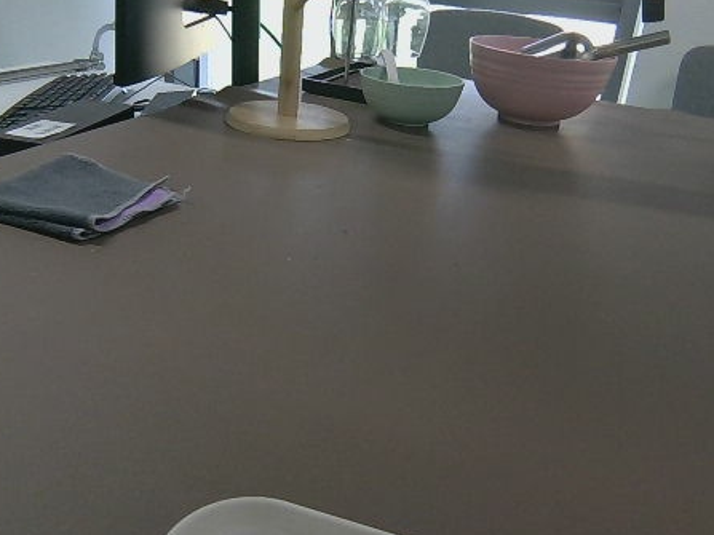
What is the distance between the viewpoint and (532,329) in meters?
0.473

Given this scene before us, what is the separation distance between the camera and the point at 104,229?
1.764 feet

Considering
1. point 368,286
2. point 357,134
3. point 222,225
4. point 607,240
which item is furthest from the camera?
point 357,134

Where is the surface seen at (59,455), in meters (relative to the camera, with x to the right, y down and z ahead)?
(-0.130, 0.083, 0.323)

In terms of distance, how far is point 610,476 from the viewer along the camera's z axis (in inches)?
13.71

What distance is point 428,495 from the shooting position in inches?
12.74

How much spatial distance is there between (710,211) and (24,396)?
64.0 cm

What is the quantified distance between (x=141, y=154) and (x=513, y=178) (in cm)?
38.0

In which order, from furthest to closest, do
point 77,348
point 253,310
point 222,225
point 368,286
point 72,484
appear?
point 222,225
point 368,286
point 253,310
point 77,348
point 72,484

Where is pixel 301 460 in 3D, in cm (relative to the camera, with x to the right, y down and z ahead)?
(-2.5, 8.8, 33.7)

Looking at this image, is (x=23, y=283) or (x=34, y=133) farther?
(x=34, y=133)

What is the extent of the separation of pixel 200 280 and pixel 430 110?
504 mm

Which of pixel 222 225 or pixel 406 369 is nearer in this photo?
pixel 406 369

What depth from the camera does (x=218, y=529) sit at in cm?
28.7

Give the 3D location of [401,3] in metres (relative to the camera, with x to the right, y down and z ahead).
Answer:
(0.066, -0.391, 1.102)

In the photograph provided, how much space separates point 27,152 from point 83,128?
22.7 cm

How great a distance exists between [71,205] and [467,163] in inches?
16.78

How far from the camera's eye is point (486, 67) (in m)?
0.981

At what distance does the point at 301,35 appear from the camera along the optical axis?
0.848 metres

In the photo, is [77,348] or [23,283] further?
[23,283]

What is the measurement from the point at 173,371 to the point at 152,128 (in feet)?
1.641

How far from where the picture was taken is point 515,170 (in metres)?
0.802

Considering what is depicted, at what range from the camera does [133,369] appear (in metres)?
0.389
